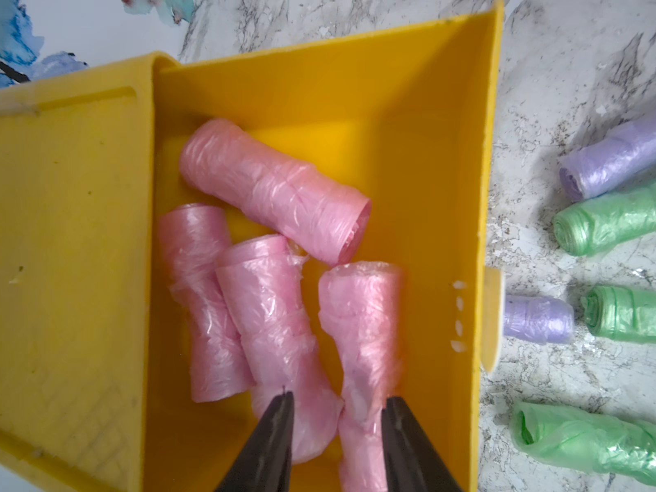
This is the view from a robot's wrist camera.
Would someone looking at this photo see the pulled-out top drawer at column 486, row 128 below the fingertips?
No.

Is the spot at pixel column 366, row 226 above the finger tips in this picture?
Yes.

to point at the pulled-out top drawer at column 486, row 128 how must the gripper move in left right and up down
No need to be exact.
Right 0.04 m, up 0.08 m.

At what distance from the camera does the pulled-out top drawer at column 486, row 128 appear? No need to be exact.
0.08 m.

